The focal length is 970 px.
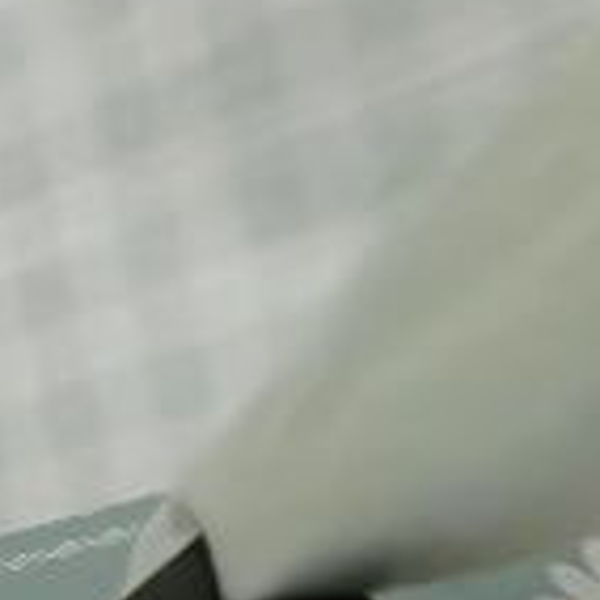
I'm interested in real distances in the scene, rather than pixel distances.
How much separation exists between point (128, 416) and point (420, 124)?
0.784 ft

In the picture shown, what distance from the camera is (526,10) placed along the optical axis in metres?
0.493

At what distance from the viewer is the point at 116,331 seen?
57.9cm

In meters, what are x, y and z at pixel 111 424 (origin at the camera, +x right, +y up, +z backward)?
(-0.115, -0.076, -0.582)

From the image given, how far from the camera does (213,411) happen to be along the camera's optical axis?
21.92 inches

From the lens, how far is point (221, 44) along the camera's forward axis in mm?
552

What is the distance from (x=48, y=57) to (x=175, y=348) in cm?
19.6

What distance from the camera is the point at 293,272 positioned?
0.539 metres

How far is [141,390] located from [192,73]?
186 mm

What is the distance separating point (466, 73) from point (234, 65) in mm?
130

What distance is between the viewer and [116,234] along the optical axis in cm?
57.8

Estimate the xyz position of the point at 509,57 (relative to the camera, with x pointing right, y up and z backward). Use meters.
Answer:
(0.103, 0.120, -0.497)

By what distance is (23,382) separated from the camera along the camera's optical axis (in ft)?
1.983

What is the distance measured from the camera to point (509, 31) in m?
0.497

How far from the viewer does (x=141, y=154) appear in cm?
57.1

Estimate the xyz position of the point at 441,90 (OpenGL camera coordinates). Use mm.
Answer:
(72, 106, -510)

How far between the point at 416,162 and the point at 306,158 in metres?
0.060

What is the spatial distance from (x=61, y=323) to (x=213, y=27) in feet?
0.650
